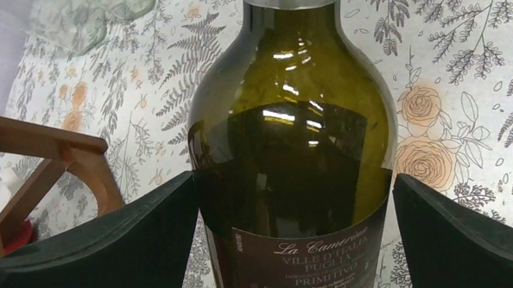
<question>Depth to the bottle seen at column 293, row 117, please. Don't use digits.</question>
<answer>ten centimetres</answer>
